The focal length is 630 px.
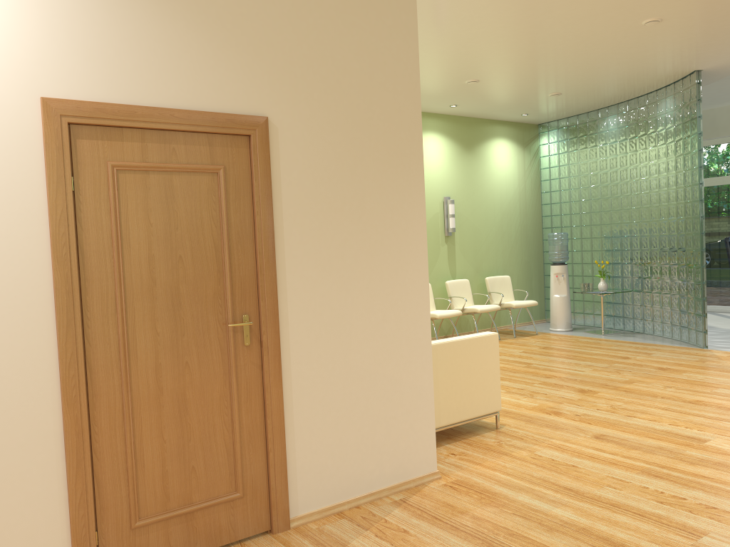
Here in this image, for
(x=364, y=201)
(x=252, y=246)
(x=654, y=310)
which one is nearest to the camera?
(x=252, y=246)

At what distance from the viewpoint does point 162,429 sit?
2.91 metres

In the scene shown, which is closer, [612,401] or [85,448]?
[85,448]

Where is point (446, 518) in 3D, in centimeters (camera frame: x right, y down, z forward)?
(43, 128, 331)

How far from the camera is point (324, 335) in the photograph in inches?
134

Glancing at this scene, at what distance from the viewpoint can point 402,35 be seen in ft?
12.1

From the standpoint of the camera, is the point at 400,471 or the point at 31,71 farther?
the point at 400,471

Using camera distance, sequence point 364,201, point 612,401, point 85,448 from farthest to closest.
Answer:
point 612,401, point 364,201, point 85,448

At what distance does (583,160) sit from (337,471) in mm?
7922

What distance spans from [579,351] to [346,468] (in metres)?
5.22

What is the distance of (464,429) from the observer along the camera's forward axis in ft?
16.0

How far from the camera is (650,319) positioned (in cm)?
889

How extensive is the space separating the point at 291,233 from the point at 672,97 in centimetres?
686

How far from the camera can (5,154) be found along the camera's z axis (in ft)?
8.29

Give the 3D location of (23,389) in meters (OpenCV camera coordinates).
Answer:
(-1.39, 0.47, 2.57)

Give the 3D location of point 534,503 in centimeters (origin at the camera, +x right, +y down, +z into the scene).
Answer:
(92, 126, 344)

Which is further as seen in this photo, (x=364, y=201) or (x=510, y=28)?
(x=510, y=28)

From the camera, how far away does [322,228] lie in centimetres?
339

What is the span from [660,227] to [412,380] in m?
6.21

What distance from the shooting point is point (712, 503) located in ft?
10.9

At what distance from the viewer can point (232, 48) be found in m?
3.08

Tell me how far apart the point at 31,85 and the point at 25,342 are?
41.3 inches

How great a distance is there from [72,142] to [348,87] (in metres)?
1.48
